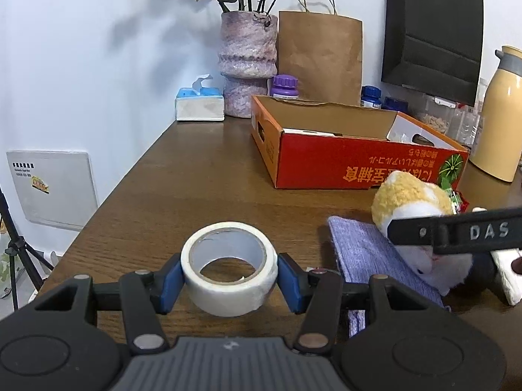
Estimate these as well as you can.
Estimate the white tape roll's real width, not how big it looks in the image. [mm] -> Maybe 46 millimeters.
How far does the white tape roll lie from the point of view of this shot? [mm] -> Looks like 160 millimeters.
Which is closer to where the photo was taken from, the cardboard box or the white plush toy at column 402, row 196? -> The white plush toy is closer.
